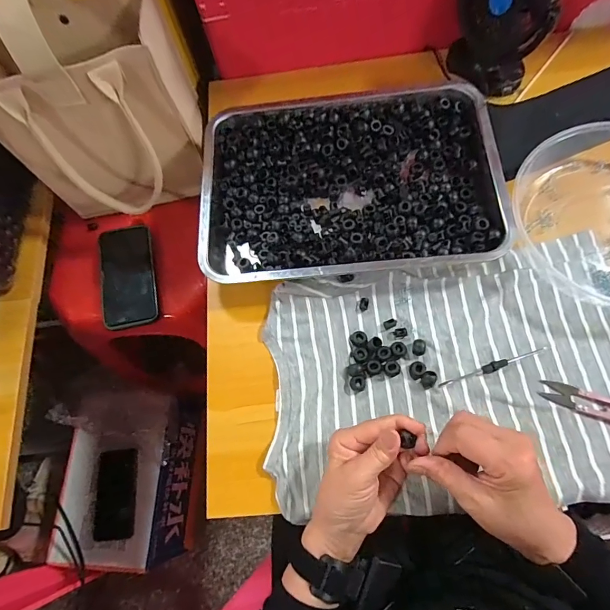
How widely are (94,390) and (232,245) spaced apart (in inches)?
20.80

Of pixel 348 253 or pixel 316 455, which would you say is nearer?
pixel 316 455

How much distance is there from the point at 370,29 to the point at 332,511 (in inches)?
24.24

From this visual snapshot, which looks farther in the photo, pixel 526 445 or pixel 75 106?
pixel 75 106

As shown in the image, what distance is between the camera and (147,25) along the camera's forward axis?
46.3cm

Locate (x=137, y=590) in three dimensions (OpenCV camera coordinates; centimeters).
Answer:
(-38.3, 65.7, 81.5)

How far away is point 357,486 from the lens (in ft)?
1.033

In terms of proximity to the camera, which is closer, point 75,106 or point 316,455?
point 316,455

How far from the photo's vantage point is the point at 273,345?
0.434 meters

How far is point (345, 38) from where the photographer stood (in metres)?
0.580

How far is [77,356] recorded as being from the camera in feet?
2.555

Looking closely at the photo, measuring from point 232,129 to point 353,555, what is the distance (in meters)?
0.519

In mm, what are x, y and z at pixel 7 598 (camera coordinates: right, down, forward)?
(-496, 491, 593)

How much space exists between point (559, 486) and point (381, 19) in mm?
616

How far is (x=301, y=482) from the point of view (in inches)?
14.73

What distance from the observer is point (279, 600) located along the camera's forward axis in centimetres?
32.3

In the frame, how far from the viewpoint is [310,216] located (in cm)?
49.4

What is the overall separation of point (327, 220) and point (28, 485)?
1.006 m

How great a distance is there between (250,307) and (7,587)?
2.131 ft

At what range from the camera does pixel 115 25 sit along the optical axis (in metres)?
0.512

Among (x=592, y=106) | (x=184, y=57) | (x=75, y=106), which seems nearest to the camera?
(x=75, y=106)

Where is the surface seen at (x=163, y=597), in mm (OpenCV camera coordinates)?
(-314, 653, 788)

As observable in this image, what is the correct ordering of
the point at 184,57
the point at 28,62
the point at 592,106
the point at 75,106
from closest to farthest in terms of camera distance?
the point at 28,62 → the point at 75,106 → the point at 592,106 → the point at 184,57
